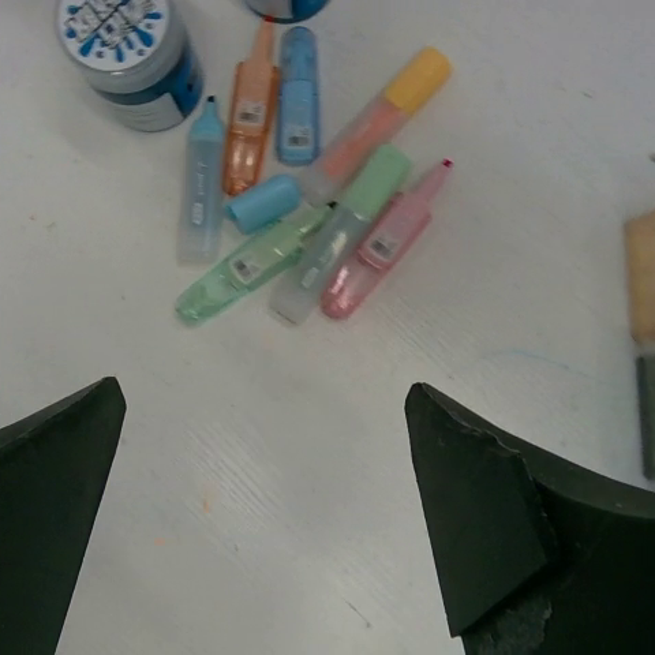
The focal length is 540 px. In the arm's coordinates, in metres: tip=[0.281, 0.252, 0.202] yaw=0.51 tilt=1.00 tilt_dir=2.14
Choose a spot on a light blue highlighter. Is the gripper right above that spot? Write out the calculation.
Light blue highlighter: at (299, 137)
Going straight down, the gripper lands at: (299, 393)
Error right in the image ≈ 0.000 m
Error up in the image ≈ 0.154 m
Image right, in the arm's axes = (cos(yaw), sin(yaw)) = (cos(0.51), sin(0.51)) = (0.873, 0.488)
Image up, in the arm's axes = (-sin(yaw), cos(yaw)) = (-0.488, 0.873)
Move = error right · image right + error up · image up = 0.000 · (0.873, 0.488) + 0.154 · (-0.488, 0.873) = (-0.075, 0.134) m
Target = tip + move = (0.281, 0.252) + (-0.075, 0.134) = (0.206, 0.386) m
Length of the move = √((-0.075)² + 0.134²) = 0.154 m
Lined up (within 0.02 m)? 0.154 ≥ 0.02, so no
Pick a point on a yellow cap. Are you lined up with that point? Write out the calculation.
Yellow cap: at (426, 74)
Going straight down, the gripper lands at: (299, 393)
Error right in the image ≈ 0.076 m
Error up in the image ≈ 0.190 m
Image right, in the arm's axes = (cos(yaw), sin(yaw)) = (cos(0.51), sin(0.51)) = (0.873, 0.488)
Image up, in the arm's axes = (-sin(yaw), cos(yaw)) = (-0.488, 0.873)
Move = error right · image right + error up · image up = 0.076 · (0.873, 0.488) + 0.190 · (-0.488, 0.873) = (-0.026, 0.203) m
Target = tip + move = (0.281, 0.252) + (-0.026, 0.203) = (0.255, 0.455) m
Length of the move = √((-0.026)² + 0.203²) = 0.205 m
Lined up (within 0.02 m)? 0.205 ≥ 0.02, so no
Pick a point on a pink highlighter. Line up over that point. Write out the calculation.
Pink highlighter: at (404, 221)
Going straight down, the gripper lands at: (299, 393)
Error right in the image ≈ 0.062 m
Error up in the image ≈ 0.101 m
Image right, in the arm's axes = (cos(yaw), sin(yaw)) = (cos(0.51), sin(0.51)) = (0.873, 0.488)
Image up, in the arm's axes = (-sin(yaw), cos(yaw)) = (-0.488, 0.873)
Move = error right · image right + error up · image up = 0.062 · (0.873, 0.488) + 0.101 · (-0.488, 0.873) = (0.005, 0.118) m
Target = tip + move = (0.281, 0.252) + (0.005, 0.118) = (0.286, 0.370) m
Length of the move = √(0.005² + 0.118²) = 0.118 m
Already lined up (within 0.02 m)? 0.118 ≥ 0.02, so no
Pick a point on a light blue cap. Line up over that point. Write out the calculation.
Light blue cap: at (272, 198)
Going straight down, the gripper lands at: (299, 393)
Error right in the image ≈ -0.016 m
Error up in the image ≈ 0.114 m
Image right, in the arm's axes = (cos(yaw), sin(yaw)) = (cos(0.51), sin(0.51)) = (0.873, 0.488)
Image up, in the arm's axes = (-sin(yaw), cos(yaw)) = (-0.488, 0.873)
Move = error right · image right + error up · image up = -0.016 · (0.873, 0.488) + 0.114 · (-0.488, 0.873) = (-0.070, 0.092) m
Target = tip + move = (0.281, 0.252) + (-0.070, 0.092) = (0.211, 0.344) m
Length of the move = √((-0.070)² + 0.092²) = 0.116 m
Already lined up (within 0.02 m)? 0.116 ≥ 0.02, so no
